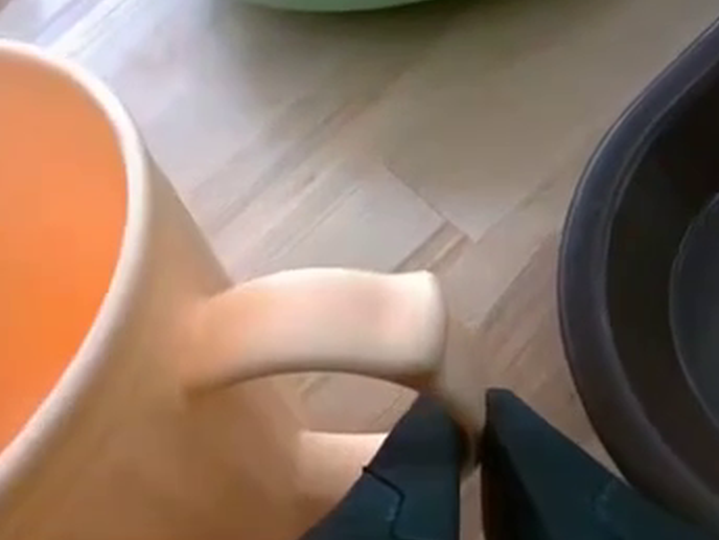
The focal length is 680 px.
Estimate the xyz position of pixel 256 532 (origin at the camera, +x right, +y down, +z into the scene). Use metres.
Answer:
(-0.016, 0.041, 0.105)

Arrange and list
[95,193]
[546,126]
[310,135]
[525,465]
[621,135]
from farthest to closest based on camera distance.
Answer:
[310,135]
[546,126]
[621,135]
[95,193]
[525,465]

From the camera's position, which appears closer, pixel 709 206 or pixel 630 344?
pixel 630 344

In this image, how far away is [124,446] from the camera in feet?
0.255

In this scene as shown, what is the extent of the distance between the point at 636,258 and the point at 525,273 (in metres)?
0.030

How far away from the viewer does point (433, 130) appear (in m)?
0.197

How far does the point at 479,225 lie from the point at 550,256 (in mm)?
22

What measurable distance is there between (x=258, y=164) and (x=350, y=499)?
6.47 inches

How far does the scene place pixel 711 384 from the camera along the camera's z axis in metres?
0.132

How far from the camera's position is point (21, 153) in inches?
4.47

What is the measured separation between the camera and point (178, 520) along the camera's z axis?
89 millimetres

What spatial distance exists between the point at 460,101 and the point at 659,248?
7.9cm

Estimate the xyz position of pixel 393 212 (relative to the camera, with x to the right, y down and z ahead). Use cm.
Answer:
(1.0, -1.6, 18.9)

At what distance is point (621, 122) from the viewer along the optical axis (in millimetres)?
147

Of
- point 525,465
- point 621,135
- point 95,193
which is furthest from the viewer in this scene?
point 621,135

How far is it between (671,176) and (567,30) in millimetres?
69

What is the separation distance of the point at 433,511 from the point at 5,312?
10.2cm

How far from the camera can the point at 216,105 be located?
24.3 centimetres

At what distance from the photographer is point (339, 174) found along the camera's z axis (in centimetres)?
20.4

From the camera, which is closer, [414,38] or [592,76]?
[592,76]

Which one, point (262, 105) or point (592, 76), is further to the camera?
point (262, 105)

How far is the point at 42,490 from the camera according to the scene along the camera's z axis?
0.070m

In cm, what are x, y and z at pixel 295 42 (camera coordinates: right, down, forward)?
(-2.1, -7.9, 24.2)
